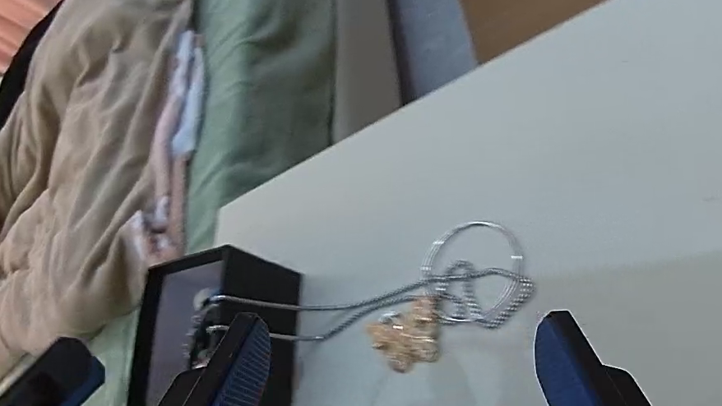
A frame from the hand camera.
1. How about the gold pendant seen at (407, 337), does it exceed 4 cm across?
no
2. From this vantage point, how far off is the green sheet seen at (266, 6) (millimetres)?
roughly 626 mm
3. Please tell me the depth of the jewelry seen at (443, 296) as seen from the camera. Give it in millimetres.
roughly 243 mm
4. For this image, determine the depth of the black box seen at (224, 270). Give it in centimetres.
roughly 26 cm
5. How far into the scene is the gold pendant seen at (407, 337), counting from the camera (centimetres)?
roughly 24 cm
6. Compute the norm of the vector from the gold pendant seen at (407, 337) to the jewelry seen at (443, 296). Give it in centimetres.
roughly 3 cm
